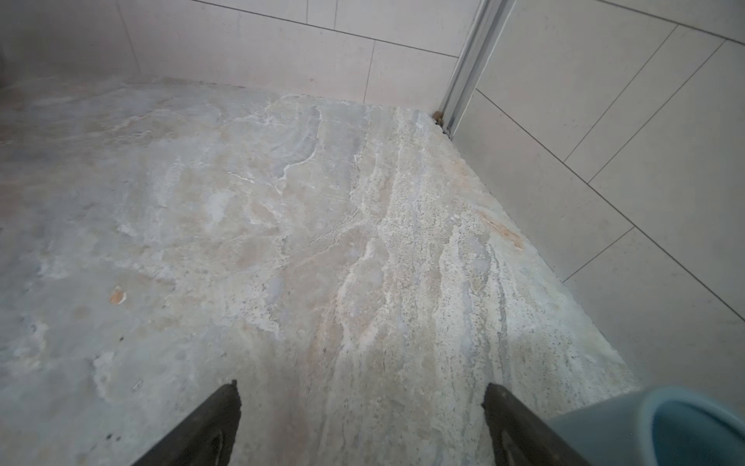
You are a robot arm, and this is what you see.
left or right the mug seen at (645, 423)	right
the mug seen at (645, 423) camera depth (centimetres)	9
